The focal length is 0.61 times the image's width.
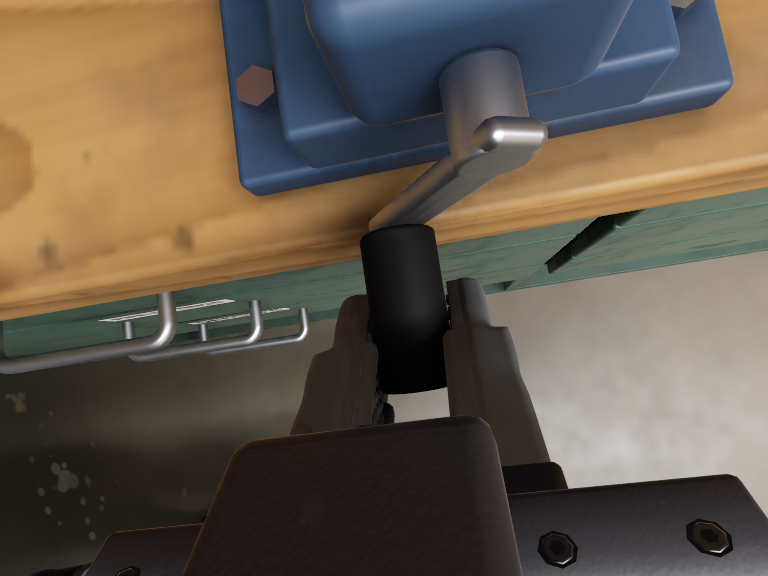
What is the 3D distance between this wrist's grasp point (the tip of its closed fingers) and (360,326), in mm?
28

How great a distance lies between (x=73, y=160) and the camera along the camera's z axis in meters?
0.18

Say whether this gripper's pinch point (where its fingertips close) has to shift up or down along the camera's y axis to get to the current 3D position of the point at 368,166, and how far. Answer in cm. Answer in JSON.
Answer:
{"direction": "up", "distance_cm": 5.0}

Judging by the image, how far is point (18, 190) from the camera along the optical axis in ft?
0.61

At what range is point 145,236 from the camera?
17.5 centimetres

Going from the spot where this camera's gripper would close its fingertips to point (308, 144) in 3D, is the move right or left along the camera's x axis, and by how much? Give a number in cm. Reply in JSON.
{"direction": "left", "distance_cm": 3.1}

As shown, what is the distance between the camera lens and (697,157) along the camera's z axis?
0.15 m

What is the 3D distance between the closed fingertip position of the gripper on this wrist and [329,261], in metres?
0.06

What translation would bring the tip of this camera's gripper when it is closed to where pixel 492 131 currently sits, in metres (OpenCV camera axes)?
(0.008, -0.039, -0.074)

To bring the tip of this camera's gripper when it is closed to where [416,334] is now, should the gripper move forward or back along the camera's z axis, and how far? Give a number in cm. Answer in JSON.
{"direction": "back", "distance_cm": 3.2}

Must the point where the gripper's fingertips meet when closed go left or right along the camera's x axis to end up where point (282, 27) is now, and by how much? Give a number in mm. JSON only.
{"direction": "left", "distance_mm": 38}

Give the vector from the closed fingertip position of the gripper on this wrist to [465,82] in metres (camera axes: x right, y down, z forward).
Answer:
(0.004, -0.050, -0.068)

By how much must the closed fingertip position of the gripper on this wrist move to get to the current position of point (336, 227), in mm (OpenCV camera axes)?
(-27, -32, 6)

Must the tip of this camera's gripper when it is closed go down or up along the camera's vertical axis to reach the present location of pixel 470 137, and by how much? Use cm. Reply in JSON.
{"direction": "up", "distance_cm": 3.9}

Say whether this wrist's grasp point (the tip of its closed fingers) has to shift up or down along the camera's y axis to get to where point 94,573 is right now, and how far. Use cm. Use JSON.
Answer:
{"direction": "down", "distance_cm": 3.1}

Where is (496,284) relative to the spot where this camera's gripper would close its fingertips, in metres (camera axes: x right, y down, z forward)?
(0.200, -0.018, 0.741)

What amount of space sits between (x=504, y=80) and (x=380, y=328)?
0.07 metres

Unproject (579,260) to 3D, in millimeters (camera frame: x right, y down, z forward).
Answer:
(187, -26, 458)
